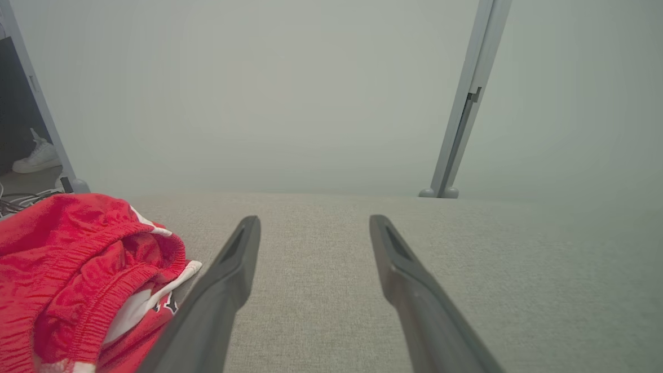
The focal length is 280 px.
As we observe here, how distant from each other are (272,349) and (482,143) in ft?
2.356

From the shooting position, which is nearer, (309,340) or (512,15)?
(309,340)

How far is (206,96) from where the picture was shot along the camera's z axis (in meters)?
0.640

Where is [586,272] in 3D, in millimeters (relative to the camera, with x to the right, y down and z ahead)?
(283, 96, 300)

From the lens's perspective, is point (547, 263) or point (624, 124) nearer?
point (547, 263)

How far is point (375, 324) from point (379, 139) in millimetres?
534

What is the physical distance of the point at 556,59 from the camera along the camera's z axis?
2.081 feet

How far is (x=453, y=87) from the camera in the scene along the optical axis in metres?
0.654

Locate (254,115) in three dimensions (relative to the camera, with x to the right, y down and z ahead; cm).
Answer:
(-18.3, -16.9, 66.5)

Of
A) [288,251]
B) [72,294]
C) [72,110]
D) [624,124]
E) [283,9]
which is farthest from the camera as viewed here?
[624,124]

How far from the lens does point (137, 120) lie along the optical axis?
0.656 meters

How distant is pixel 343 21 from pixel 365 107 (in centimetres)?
18.3

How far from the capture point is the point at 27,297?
14.4 cm

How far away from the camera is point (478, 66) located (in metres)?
0.645

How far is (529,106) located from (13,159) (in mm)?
2180

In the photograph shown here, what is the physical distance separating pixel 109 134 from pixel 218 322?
0.814 metres

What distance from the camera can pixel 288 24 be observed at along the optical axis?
584mm

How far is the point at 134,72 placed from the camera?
1.988 ft

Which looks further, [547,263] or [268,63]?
[268,63]

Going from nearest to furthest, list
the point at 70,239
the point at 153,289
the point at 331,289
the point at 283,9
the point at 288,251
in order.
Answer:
the point at 70,239
the point at 153,289
the point at 331,289
the point at 288,251
the point at 283,9

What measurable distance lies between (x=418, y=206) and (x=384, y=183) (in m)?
0.332

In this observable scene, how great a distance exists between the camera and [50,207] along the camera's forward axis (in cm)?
19.6

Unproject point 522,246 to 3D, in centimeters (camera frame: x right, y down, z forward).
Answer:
(23.5, 7.4, 34.0)
